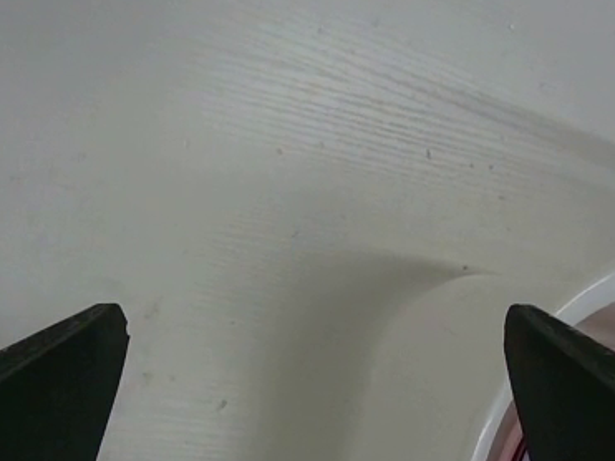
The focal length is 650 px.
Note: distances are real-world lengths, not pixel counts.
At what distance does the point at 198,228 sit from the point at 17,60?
11.3cm

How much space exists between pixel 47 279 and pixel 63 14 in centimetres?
12.5

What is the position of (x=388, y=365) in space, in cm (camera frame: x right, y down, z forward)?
(4.7, 7.8, 37.0)

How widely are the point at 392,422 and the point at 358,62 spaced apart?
199 millimetres

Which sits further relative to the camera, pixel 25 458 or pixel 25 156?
pixel 25 156

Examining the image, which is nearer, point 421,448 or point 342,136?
point 421,448

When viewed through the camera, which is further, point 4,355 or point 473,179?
point 473,179

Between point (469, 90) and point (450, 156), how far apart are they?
0.041 meters

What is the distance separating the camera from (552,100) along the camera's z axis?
15.53 inches

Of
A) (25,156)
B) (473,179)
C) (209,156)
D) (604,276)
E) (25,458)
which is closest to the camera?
(25,458)

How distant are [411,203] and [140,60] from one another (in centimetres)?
16.4

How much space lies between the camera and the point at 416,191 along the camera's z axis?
1.218 ft

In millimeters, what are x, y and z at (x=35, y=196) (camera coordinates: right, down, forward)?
(-127, -16, 313)

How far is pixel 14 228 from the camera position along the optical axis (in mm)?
311

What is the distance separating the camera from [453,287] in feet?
1.234

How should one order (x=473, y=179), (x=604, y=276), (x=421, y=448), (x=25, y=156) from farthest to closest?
(x=473, y=179)
(x=25, y=156)
(x=421, y=448)
(x=604, y=276)

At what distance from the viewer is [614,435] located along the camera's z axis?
0.088 m

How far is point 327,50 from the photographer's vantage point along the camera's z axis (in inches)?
13.77

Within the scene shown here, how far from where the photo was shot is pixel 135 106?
323 mm

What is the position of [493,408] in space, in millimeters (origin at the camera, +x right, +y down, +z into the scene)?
(69, 66, 234)

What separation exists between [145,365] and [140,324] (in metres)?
0.022

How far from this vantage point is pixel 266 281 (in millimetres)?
349

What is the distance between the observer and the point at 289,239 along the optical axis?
351mm
